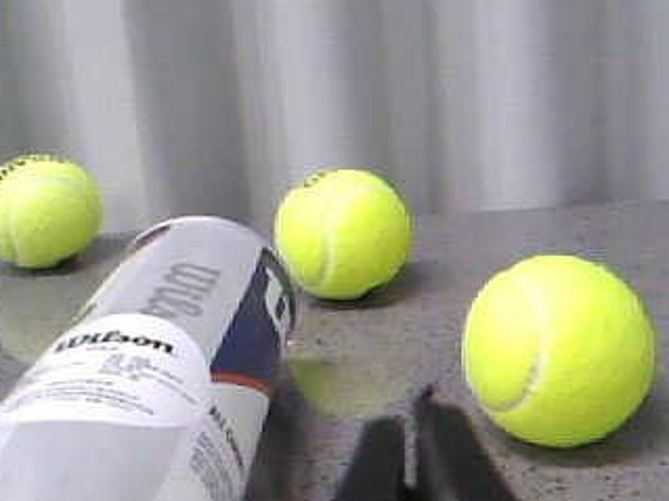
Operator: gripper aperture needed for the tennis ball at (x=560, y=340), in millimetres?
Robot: 65 mm
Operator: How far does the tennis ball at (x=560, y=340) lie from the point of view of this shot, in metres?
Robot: 0.341 m
